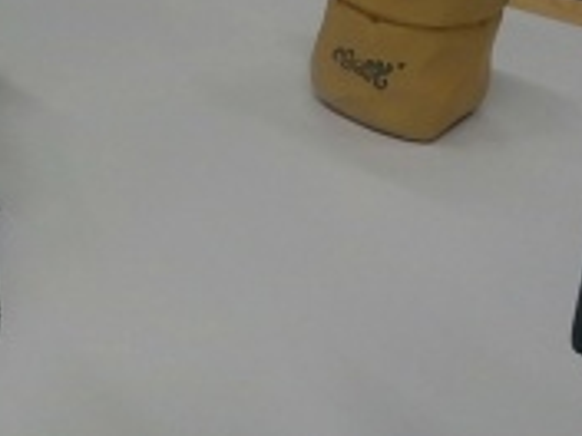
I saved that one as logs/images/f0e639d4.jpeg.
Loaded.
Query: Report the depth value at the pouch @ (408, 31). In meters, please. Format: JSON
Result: {"answer_m": 0.310}
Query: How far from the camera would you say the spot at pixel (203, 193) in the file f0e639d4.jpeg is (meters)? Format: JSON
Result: {"answer_m": 0.307}
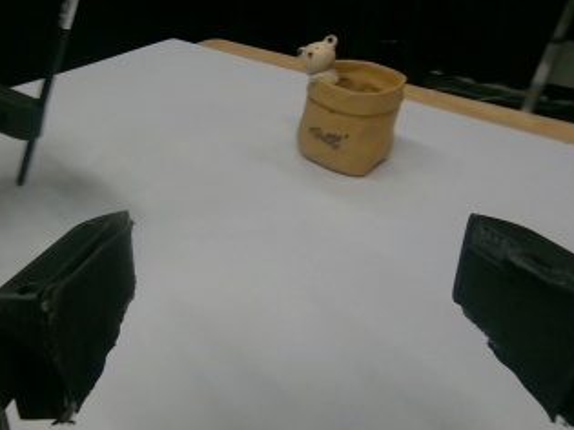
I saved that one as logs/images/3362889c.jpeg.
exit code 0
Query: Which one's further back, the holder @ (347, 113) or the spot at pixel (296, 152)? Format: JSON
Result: {"answer": "spot at pixel (296, 152)"}
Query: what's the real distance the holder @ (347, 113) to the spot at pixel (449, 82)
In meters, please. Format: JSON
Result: {"answer_m": 2.003}
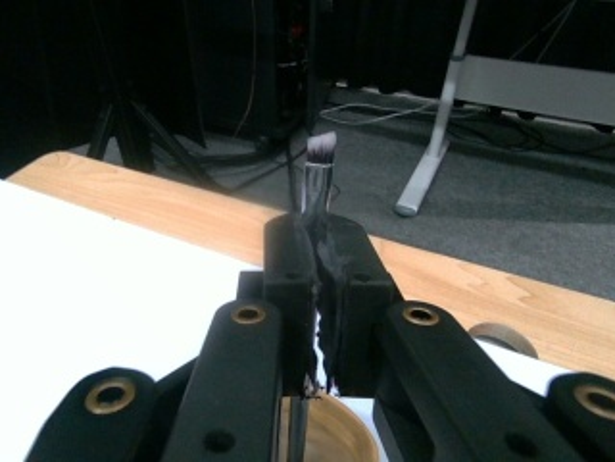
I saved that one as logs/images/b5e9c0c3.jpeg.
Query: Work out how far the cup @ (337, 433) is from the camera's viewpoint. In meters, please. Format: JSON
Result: {"answer_m": 0.190}
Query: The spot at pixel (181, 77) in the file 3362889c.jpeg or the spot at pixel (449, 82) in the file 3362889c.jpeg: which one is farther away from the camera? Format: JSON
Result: {"answer": "spot at pixel (449, 82) in the file 3362889c.jpeg"}
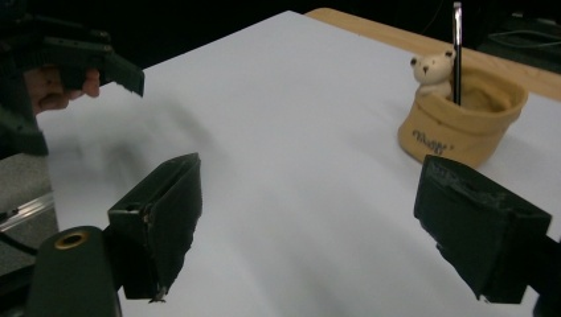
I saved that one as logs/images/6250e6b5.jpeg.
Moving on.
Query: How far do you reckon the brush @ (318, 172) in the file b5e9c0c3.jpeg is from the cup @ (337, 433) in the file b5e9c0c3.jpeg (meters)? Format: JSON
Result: {"answer_m": 0.141}
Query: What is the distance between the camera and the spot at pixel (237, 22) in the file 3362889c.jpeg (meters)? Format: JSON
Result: {"answer_m": 1.482}
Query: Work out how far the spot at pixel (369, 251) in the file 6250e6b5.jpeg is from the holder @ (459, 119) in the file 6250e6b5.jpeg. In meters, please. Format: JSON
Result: {"answer_m": 0.126}
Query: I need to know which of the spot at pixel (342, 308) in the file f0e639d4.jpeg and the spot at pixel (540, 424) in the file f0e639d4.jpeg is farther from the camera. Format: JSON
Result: {"answer": "spot at pixel (342, 308) in the file f0e639d4.jpeg"}
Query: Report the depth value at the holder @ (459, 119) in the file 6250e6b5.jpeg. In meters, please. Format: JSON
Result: {"answer_m": 0.224}
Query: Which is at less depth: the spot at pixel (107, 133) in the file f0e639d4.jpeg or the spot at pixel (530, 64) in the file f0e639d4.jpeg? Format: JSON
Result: {"answer": "spot at pixel (107, 133) in the file f0e639d4.jpeg"}
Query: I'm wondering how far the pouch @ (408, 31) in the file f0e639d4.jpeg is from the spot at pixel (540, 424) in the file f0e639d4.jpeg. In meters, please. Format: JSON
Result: {"answer_m": 0.167}
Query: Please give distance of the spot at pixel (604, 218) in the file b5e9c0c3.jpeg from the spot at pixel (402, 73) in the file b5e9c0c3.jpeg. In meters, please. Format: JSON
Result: {"answer_m": 1.004}
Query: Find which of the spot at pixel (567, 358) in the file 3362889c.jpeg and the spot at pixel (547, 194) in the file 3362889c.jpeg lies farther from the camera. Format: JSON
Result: {"answer": "spot at pixel (547, 194) in the file 3362889c.jpeg"}
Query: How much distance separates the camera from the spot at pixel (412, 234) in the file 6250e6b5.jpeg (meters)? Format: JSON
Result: {"answer_m": 0.235}
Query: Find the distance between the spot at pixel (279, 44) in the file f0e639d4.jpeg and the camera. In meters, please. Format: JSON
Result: {"answer_m": 0.424}
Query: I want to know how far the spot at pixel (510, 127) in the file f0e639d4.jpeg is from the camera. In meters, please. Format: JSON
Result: {"answer_m": 0.356}
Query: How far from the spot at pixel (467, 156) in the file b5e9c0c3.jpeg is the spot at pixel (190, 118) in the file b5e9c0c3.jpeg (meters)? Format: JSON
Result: {"answer_m": 1.032}
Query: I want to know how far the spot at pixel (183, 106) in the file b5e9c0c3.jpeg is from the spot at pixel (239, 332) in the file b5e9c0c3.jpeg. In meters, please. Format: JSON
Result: {"answer_m": 1.436}
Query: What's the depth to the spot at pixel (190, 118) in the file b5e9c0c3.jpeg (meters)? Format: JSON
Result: {"answer_m": 1.398}
